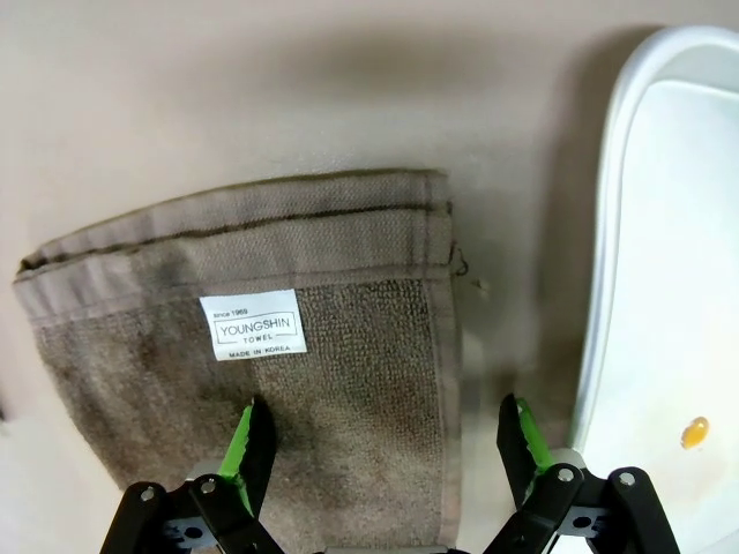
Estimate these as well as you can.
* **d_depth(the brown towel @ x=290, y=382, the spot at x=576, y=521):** 5.0 cm
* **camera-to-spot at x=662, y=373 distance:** 14.3 cm
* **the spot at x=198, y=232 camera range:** 12.1 cm
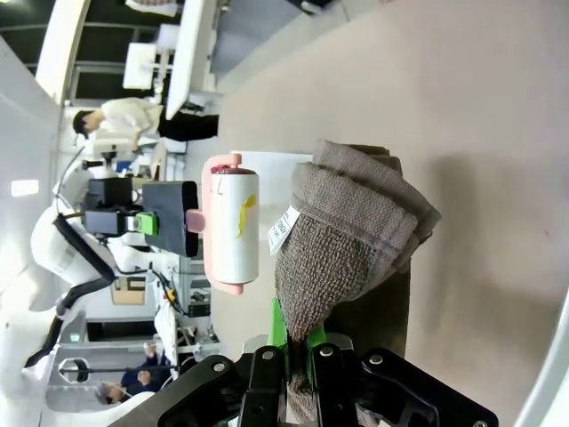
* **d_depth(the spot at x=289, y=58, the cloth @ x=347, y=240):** 33.2 cm
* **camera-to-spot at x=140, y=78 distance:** 378.5 cm
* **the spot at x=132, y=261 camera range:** 188.3 cm
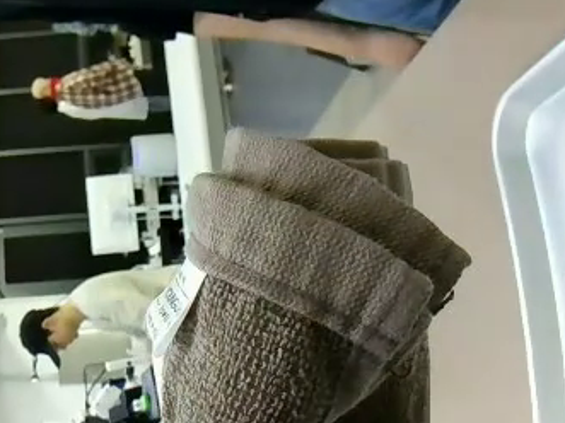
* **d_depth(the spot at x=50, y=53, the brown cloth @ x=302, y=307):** 560.1 cm
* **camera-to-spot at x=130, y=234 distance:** 472.0 cm
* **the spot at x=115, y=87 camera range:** 475.8 cm
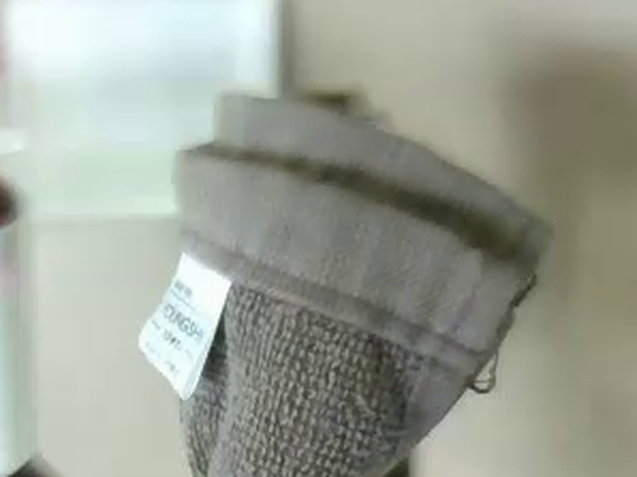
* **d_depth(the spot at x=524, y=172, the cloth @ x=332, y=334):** 16.5 cm
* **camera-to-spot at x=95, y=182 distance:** 37.0 cm
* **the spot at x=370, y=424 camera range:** 11.9 cm
